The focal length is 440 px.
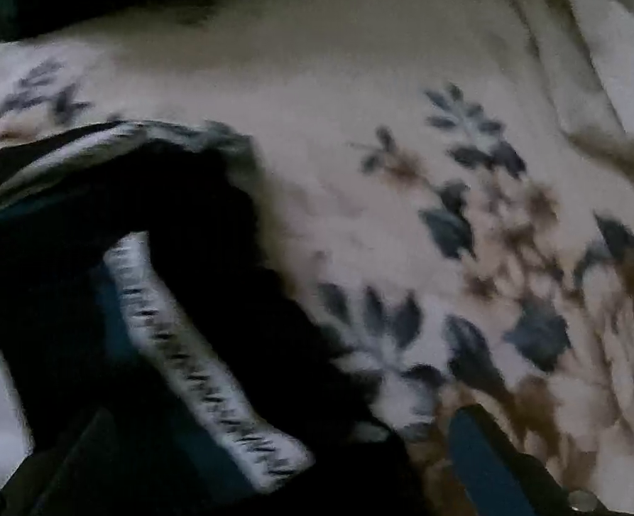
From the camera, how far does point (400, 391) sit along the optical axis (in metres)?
0.24

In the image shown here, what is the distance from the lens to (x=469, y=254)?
28.1 centimetres

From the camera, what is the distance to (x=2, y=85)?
1.020 ft

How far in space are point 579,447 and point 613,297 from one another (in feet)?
0.39

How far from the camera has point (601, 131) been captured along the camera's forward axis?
0.31m

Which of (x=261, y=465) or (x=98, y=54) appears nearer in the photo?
(x=261, y=465)

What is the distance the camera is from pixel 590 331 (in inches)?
10.43

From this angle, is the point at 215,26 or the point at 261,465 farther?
the point at 215,26

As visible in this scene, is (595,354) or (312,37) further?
(312,37)

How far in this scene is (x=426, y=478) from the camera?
22.1cm

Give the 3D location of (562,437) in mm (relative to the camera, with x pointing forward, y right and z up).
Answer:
(232, 162, -113)

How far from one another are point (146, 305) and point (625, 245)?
1.176 ft

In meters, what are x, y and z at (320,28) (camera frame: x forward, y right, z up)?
(0.358, 0.006, 0.210)

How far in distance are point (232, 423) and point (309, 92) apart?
24.8cm

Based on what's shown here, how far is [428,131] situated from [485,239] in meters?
0.10

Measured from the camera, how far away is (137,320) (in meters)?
0.21

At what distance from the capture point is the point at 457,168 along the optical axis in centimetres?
30.8

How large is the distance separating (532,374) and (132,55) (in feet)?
1.31

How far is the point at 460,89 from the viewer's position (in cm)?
34.2

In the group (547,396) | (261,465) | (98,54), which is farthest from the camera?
(98,54)

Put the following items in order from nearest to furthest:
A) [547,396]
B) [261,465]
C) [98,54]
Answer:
[261,465] < [547,396] < [98,54]

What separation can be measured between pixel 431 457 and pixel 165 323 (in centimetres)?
16.7

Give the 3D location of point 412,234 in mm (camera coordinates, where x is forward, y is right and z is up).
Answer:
(283, 63, 16)
